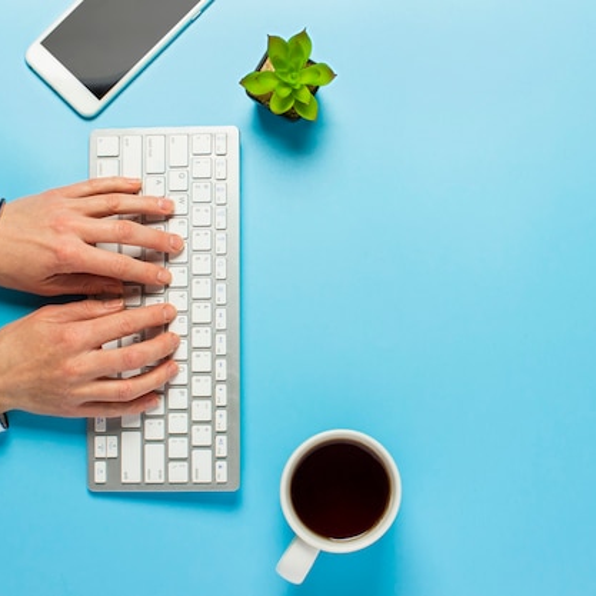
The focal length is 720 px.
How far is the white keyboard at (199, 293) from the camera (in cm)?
73.5
